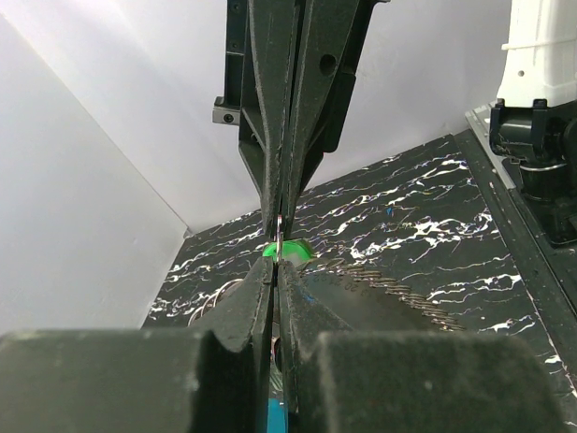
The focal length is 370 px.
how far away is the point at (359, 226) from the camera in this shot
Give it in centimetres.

~66.0 centimetres.

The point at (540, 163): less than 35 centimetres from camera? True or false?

False.

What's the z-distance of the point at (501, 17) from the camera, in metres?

~0.628 metres.

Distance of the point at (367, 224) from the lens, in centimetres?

~65.2 centimetres.

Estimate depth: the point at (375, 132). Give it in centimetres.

~78.1 centimetres.

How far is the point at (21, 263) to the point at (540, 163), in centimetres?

~80.0 centimetres.

